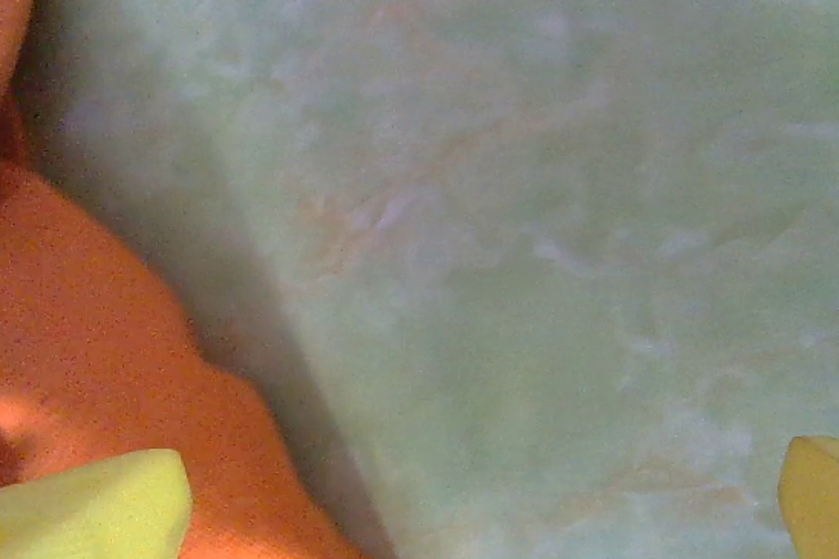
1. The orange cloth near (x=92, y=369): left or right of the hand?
left
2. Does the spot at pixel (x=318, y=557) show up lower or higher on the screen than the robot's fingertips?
lower
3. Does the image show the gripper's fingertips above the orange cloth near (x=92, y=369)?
no
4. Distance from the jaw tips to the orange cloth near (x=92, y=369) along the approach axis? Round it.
6 centimetres
